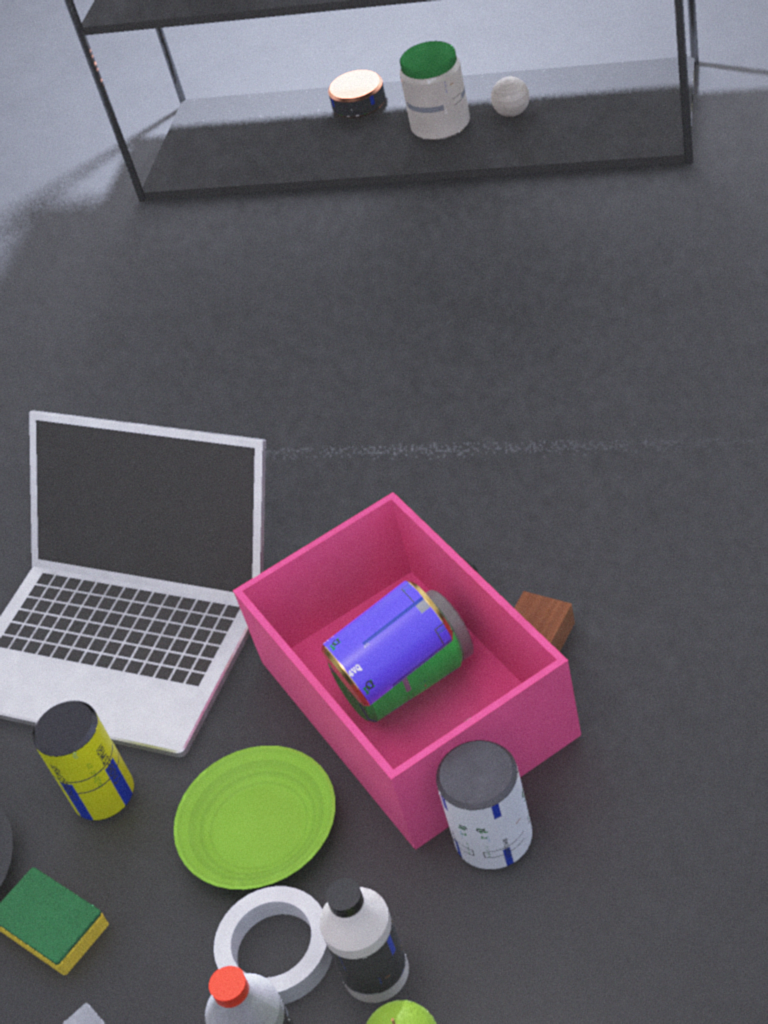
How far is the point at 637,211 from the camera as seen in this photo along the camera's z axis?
207.3 centimetres

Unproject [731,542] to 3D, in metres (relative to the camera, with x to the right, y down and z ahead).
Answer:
(0.371, 0.033, 1.642)

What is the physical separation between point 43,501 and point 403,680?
523 mm

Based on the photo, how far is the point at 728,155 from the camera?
2120mm

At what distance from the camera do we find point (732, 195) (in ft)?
6.747

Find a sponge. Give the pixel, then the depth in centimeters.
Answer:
(50, 920), 145.3 centimeters

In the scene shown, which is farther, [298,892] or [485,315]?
[485,315]

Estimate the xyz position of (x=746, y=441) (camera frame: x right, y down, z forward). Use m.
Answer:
(0.411, -0.080, 1.740)

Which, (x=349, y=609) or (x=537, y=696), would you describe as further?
(x=349, y=609)

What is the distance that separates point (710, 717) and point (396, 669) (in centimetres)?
31.4

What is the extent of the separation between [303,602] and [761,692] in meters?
0.479

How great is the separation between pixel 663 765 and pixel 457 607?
0.281 metres

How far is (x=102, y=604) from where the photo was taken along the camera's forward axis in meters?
1.745

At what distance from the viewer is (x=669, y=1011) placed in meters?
1.301

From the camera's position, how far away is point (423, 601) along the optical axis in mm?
1452

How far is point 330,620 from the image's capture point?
166.9 cm

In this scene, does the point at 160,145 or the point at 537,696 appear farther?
the point at 160,145

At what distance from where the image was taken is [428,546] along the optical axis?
159.2 cm
